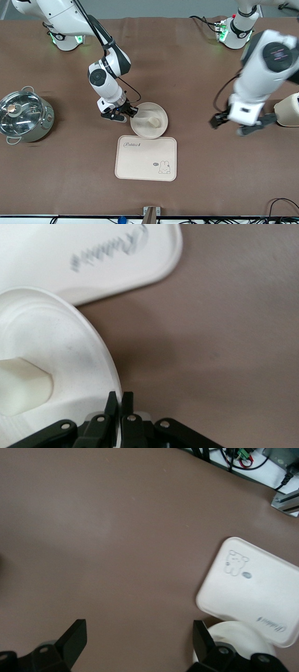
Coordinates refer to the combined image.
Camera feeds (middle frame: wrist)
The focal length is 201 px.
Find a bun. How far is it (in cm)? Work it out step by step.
Pixel: (17, 386)
Edges: (14, 357), (22, 412)
Apparent size = √((22 − 14)² + (412 − 357)²) = 56 px
True size ≈ 5.4 cm
Distance from the camera = focal length × true size ÷ apparent size = 201 × 5.4 ÷ 56 = 19.4 cm
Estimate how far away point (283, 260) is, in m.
0.160
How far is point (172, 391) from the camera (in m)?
0.197
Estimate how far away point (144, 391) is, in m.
0.205
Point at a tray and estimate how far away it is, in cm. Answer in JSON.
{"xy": [70, 251], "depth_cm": 21.3}
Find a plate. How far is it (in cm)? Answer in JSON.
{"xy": [70, 344], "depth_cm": 18.3}
